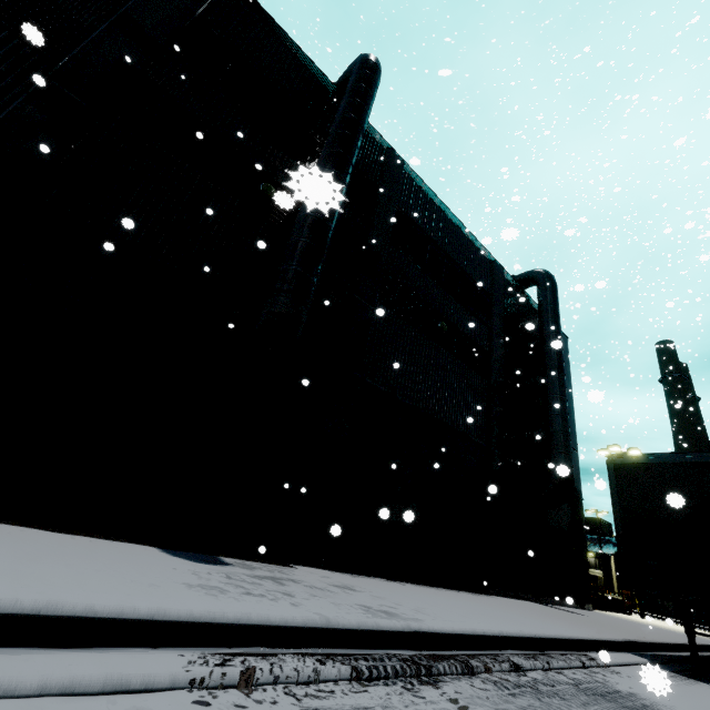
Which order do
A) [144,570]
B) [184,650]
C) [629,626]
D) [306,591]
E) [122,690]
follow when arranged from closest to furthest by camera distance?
[122,690]
[184,650]
[144,570]
[306,591]
[629,626]

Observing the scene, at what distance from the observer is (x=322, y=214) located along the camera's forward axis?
8.48 metres

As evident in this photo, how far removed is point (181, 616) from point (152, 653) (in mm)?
238

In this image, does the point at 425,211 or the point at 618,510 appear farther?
the point at 425,211

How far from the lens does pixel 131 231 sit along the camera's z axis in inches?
290

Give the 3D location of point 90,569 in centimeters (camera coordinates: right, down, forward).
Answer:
(-245, 199, 329)

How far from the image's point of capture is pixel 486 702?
9.76 ft

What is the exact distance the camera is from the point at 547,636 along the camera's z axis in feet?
17.9

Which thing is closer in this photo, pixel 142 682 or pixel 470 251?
pixel 142 682

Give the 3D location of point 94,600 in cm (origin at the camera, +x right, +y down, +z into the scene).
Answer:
(-168, 159, 230)

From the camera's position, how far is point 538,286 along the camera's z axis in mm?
19188

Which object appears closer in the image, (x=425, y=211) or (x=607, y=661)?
(x=607, y=661)

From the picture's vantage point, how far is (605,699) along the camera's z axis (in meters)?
3.86

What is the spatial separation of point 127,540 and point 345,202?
35.8 ft

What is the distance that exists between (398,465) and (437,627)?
6.73m

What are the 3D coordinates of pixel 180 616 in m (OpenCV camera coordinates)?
(-1.23, 1.84, 2.50)

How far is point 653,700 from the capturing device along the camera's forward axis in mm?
4242

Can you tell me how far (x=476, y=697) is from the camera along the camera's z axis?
3016 mm

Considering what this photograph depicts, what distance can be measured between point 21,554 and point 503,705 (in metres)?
4.51

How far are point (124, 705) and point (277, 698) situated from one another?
3.00 feet

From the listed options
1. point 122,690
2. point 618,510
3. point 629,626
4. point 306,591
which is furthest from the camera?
point 629,626

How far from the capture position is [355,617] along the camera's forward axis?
138 inches

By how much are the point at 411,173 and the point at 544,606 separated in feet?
57.0
